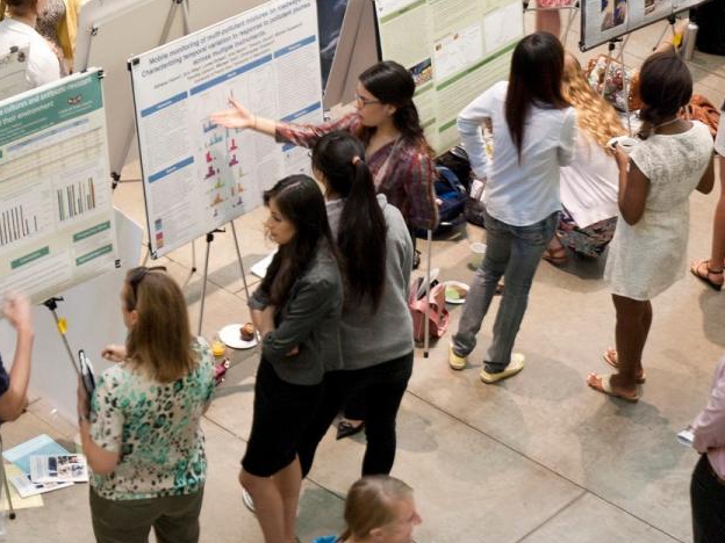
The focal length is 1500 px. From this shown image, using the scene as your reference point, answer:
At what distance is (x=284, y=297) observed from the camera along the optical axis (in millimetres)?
4840

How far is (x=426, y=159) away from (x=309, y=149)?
514mm

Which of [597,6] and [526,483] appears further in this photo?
[597,6]

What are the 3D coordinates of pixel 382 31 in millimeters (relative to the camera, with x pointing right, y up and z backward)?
(86, 1014, -6346)

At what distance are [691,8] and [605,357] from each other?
284cm

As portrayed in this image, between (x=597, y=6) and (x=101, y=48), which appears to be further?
(x=597, y=6)

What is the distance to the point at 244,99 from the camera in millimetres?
6041

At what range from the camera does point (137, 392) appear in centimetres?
423

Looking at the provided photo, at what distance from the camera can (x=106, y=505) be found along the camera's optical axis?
446cm

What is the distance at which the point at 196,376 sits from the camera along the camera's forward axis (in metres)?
4.33

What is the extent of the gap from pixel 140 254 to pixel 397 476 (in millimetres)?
1372

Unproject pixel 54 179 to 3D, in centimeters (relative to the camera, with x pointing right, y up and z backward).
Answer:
(-110, 33, -532)

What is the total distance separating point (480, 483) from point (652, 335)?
4.81 ft

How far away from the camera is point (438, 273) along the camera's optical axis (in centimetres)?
730

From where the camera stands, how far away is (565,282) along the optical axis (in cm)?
736

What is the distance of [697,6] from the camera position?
8610 millimetres

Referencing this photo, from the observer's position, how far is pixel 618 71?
8.49m

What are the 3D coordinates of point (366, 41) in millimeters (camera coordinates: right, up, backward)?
(19, 1054, -6862)

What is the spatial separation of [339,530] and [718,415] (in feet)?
5.71

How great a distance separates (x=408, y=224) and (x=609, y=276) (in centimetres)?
90

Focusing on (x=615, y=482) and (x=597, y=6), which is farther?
(x=597, y=6)
